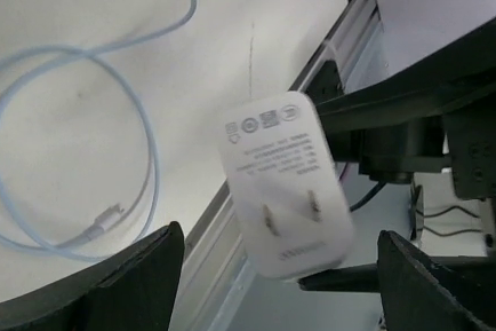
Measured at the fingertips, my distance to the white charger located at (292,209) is 22 mm.
